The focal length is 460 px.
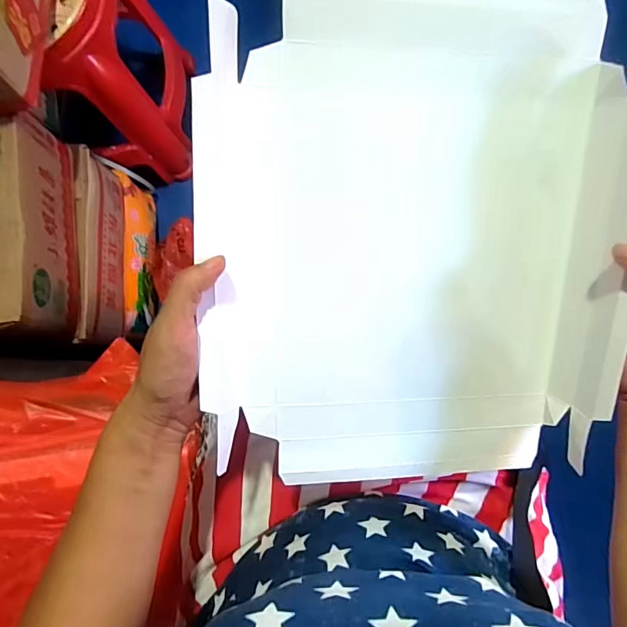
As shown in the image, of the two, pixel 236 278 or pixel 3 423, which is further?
pixel 3 423

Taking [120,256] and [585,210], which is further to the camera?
[120,256]

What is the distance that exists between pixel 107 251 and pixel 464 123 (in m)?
0.799

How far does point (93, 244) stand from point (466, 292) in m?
0.778

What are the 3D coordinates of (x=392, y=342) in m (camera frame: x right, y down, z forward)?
(0.063, 0.024, 0.369)

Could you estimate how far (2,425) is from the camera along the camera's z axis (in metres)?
0.551

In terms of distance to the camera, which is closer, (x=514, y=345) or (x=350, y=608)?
(x=350, y=608)

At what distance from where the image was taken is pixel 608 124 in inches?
13.16

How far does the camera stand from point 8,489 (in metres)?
0.535

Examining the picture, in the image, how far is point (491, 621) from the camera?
268mm

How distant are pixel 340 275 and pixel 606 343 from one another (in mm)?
202

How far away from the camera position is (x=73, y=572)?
0.969 ft

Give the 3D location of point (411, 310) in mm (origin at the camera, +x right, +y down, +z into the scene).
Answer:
(79, -3, 367)

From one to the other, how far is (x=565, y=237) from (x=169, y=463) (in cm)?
35.5

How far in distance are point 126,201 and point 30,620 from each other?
92.2cm

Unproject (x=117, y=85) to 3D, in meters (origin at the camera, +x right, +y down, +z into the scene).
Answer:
(-0.378, -0.442, 0.905)

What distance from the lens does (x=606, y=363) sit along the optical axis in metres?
0.331

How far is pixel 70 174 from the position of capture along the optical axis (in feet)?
2.891

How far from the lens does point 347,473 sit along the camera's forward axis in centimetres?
38.0

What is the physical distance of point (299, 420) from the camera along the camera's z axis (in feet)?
1.207

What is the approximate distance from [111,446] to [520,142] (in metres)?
0.369

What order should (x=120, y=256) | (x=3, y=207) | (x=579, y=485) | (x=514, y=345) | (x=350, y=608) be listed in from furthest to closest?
(x=120, y=256), (x=3, y=207), (x=579, y=485), (x=514, y=345), (x=350, y=608)

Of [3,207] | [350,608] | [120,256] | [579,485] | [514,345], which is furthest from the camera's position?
[120,256]
